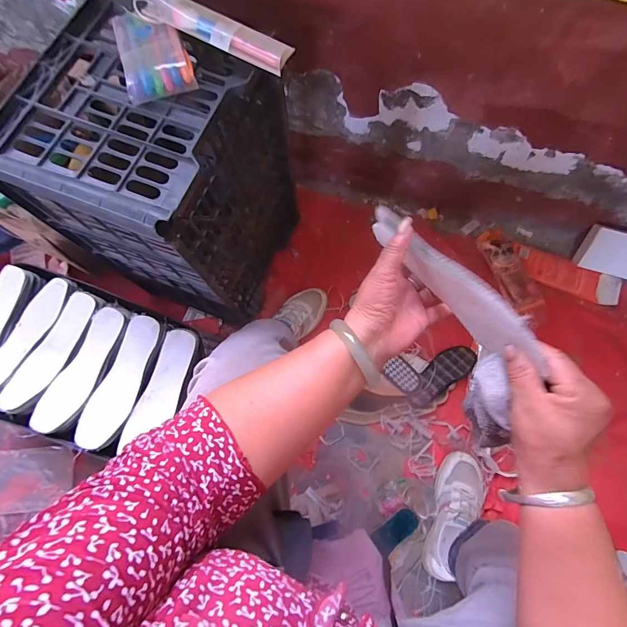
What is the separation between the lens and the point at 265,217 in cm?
71.7

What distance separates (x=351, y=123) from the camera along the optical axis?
0.737 meters

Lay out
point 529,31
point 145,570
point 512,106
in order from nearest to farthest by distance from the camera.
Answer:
point 145,570 < point 529,31 < point 512,106

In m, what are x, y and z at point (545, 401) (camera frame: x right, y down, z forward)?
(0.181, 0.069, 0.258)

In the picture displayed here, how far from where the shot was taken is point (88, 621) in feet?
0.560

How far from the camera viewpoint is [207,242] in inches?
21.03

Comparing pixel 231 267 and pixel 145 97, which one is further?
pixel 231 267

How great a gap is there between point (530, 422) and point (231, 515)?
257 millimetres

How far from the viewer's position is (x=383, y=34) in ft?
1.818

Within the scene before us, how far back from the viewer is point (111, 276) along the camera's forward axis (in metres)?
0.867

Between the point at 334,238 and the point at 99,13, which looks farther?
the point at 334,238

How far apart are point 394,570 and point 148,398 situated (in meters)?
0.594

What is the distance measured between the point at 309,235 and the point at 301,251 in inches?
1.98

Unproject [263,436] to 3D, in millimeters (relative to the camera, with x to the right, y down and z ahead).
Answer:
(-41, 102, 284)

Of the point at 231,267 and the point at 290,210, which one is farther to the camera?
the point at 290,210

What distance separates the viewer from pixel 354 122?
732 mm

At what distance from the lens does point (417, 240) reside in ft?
1.116

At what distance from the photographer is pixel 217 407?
294mm

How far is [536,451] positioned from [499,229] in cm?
80.4

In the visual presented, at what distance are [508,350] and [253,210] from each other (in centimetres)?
50.8

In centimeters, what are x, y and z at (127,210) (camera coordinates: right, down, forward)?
(-21.0, -11.7, 39.7)

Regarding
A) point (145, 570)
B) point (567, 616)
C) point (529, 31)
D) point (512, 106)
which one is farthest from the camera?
point (512, 106)

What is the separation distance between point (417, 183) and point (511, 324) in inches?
27.08
